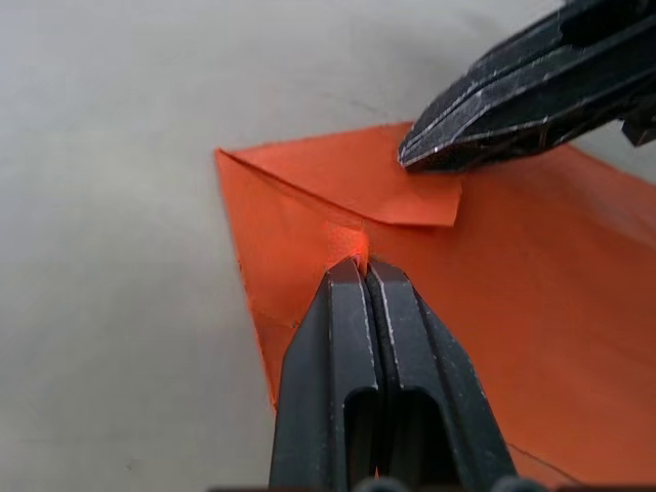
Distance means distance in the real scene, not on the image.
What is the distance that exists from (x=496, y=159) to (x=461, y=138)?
1.7cm

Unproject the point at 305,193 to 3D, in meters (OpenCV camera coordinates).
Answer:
(-0.007, -0.015, 0.118)

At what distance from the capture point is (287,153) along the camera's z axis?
0.414 feet

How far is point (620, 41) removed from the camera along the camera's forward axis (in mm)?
99

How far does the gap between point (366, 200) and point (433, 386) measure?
0.071 metres

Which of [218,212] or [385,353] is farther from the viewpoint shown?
[218,212]

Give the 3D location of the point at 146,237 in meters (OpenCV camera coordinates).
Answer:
(-0.051, -0.002, 0.112)

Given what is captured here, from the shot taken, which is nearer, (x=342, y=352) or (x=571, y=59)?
(x=342, y=352)

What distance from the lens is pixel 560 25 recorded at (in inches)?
4.21

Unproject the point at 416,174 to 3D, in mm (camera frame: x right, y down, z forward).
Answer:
(28, -23, 130)

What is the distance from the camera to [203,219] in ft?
0.389

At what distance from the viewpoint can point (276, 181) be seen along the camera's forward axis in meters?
0.119

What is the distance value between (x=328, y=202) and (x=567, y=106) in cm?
6.9

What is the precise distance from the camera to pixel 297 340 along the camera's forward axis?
68 mm

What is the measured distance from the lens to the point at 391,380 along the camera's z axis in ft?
0.201

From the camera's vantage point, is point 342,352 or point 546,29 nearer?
point 342,352

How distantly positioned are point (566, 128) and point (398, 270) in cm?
7.2

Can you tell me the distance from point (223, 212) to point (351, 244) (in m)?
0.040

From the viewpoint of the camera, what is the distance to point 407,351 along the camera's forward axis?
0.064 metres

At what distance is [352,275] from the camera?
8.0 centimetres

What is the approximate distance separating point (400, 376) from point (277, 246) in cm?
5.9
